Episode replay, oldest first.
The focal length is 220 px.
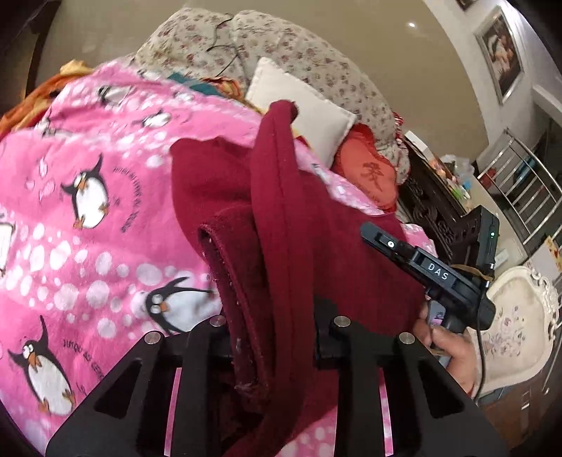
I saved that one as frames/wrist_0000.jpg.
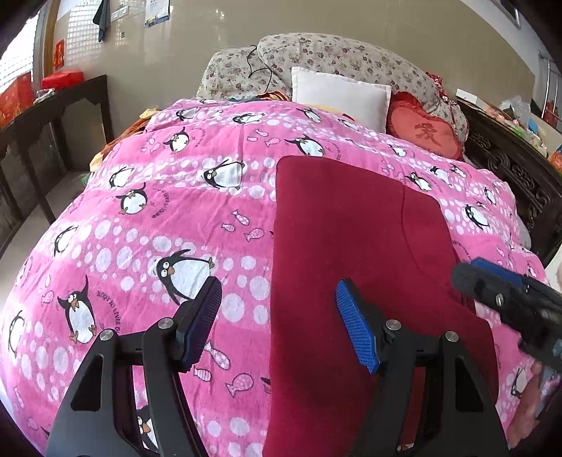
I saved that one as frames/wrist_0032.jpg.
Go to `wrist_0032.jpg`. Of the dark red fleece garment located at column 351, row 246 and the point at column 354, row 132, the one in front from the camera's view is the dark red fleece garment located at column 351, row 246.
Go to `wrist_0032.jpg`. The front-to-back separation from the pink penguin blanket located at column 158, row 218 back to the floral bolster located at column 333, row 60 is 49 cm.
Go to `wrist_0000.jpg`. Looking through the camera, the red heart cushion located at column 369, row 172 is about 81 cm away.
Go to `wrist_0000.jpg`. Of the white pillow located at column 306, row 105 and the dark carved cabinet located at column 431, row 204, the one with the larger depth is the dark carved cabinet.
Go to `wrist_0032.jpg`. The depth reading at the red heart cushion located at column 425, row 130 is 68 cm.
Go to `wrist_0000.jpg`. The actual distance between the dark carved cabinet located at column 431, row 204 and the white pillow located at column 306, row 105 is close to 97 cm.
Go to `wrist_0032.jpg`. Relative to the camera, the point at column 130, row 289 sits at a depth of 15 cm.
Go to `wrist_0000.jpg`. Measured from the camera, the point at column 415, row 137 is 119 cm away.
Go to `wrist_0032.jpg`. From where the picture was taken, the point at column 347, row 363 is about 10 cm away.
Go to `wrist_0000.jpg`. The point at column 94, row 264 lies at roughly 11 cm from the camera.
